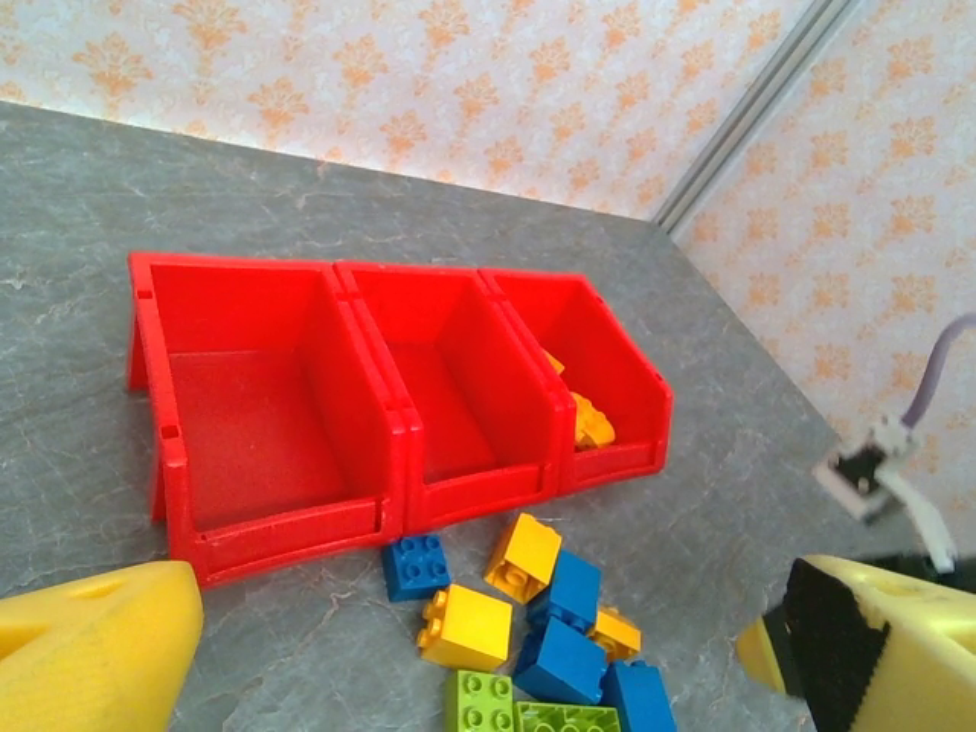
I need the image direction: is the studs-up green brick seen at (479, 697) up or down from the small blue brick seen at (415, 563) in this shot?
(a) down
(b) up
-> a
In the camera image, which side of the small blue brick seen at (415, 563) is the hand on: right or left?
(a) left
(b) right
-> b
